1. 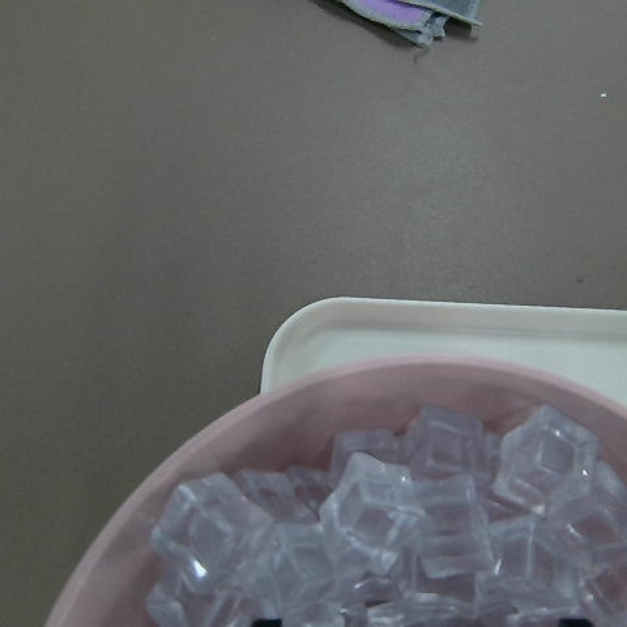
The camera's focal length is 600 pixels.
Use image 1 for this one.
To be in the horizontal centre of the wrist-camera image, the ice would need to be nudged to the left.
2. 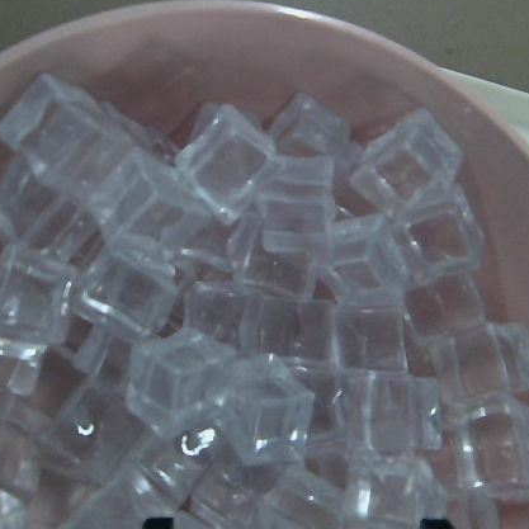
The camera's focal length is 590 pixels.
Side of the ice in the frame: left.
